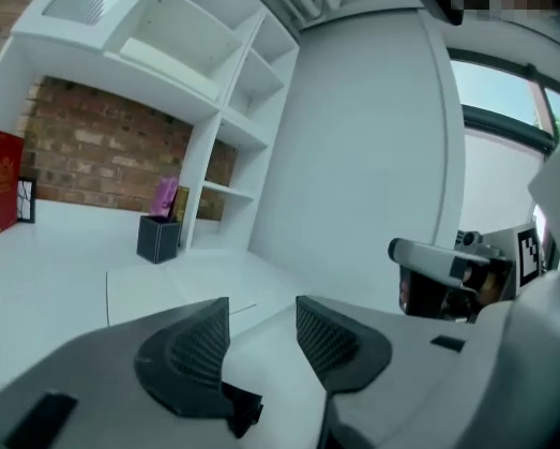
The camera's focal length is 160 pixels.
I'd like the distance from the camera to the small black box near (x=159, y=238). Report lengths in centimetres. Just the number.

35.7

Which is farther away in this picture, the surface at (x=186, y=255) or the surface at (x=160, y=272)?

surface at (x=186, y=255)

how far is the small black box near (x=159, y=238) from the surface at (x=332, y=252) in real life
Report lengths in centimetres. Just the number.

79.6

